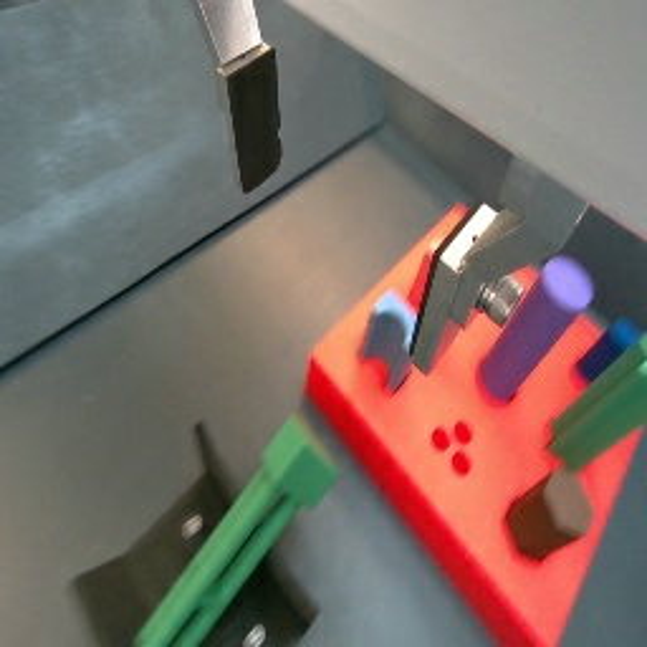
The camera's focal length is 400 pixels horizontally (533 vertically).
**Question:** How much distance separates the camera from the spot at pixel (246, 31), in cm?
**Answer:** 12.1 cm

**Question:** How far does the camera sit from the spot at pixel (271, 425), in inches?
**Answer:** 13.9 in

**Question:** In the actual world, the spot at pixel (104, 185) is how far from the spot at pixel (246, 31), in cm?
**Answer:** 31.6 cm

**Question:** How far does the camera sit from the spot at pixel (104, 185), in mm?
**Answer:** 378 mm

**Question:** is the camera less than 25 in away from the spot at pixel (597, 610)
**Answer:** yes

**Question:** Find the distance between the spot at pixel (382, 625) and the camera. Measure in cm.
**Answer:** 29.5 cm

